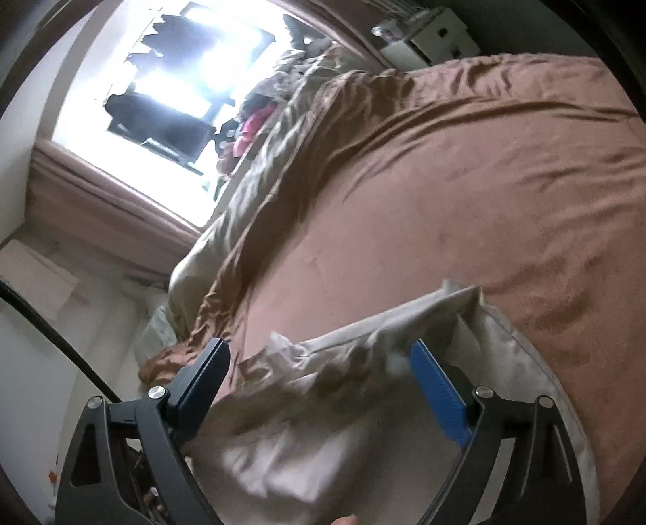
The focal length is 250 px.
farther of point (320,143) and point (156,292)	Point (156,292).
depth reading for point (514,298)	183 millimetres.
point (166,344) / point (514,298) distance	1304 millimetres.
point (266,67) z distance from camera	1618 millimetres.
